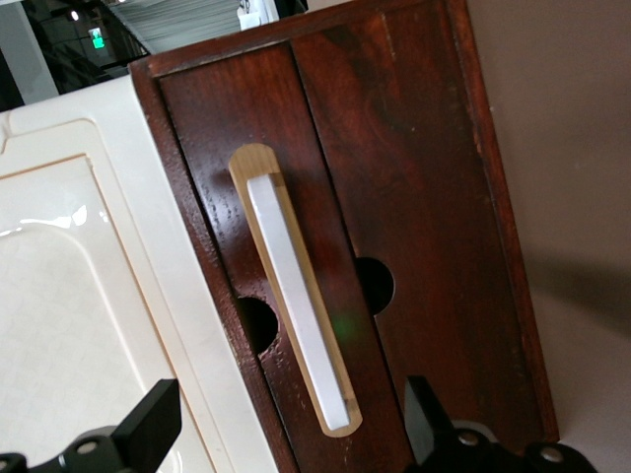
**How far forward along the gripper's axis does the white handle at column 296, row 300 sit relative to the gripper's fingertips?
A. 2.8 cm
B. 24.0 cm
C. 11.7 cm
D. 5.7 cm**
D

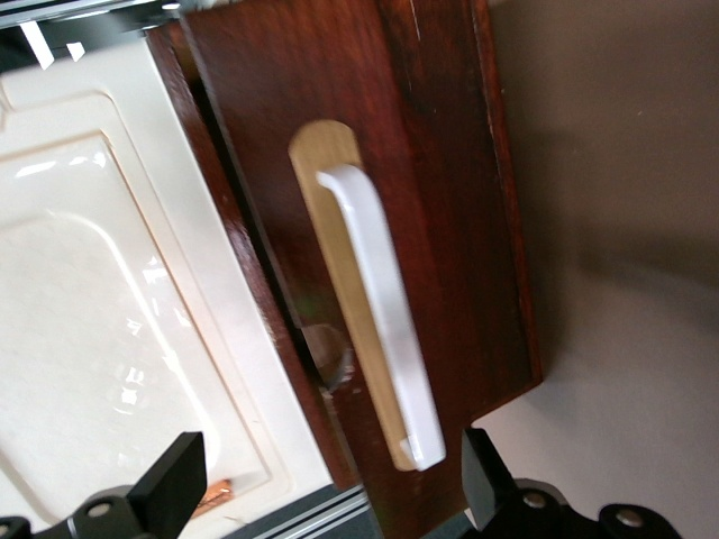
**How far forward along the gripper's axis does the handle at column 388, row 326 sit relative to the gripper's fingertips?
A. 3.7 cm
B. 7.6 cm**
A

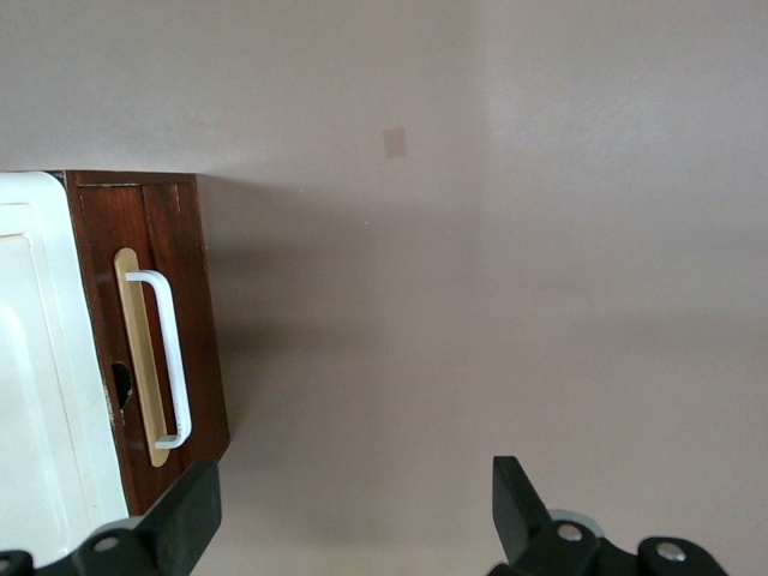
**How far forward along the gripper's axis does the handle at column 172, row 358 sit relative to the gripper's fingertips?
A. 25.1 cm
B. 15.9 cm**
A

